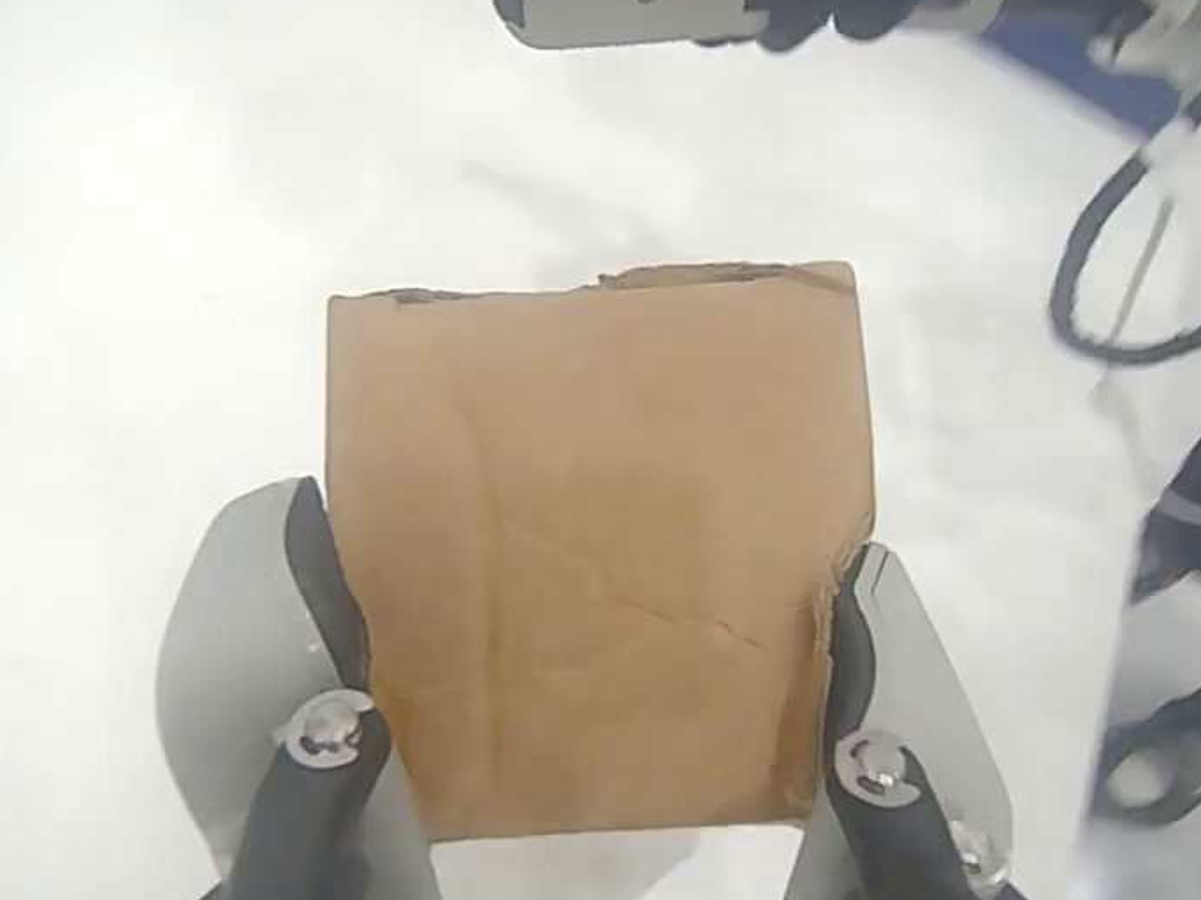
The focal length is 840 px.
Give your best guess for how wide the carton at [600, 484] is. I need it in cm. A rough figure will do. 8 cm
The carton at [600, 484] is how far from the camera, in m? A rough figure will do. 0.12 m
